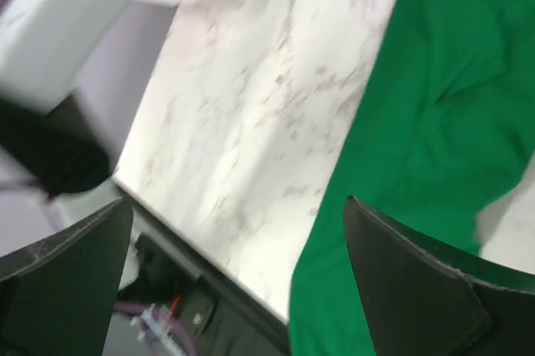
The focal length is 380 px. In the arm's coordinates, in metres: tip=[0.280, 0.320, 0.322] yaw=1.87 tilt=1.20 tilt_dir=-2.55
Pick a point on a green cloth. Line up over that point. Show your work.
Green cloth: at (453, 116)
Spot straight below the gripper: (413, 229)
Offset right in the picture: about 0.053 m
Offset up in the picture: about 0.109 m
Picture right, in the arm's axes = (cos(yaw), sin(yaw)) = (cos(1.87), sin(1.87)) = (-0.295, 0.956)
Picture up, in the arm's axes = (-sin(yaw), cos(yaw)) = (-0.956, -0.295)
Move = offset right * picture right + offset up * picture up = 0.053 * (-0.295, 0.956) + 0.109 * (-0.956, -0.295) = (-0.120, 0.019) m
Goal = tip + move = (0.280, 0.320) + (-0.120, 0.019) = (0.160, 0.339) m
Length of the move = sqrt((-0.120)^2 + 0.019^2) = 0.121 m
Already lined up (within 0.02 m)? 0.121 >= 0.02, so no
